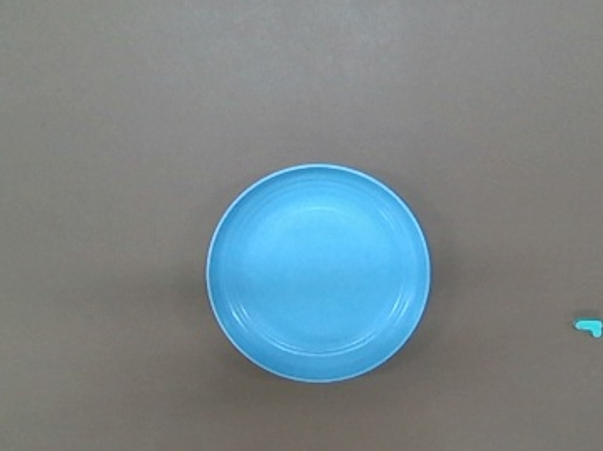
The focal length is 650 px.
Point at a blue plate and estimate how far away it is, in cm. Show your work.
Location: (319, 254)
Opposite edges: (207, 273), (430, 273)
Span in the image = 430 − 207 = 223 px
Actual span ≈ 19.7 cm
Distance from the camera = focal length × actual span ÷ span in the image = 650 × 19.7 ÷ 223 = 57.4 cm
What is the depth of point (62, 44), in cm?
55.4
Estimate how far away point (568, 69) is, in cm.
57.1
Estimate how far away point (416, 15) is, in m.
0.558
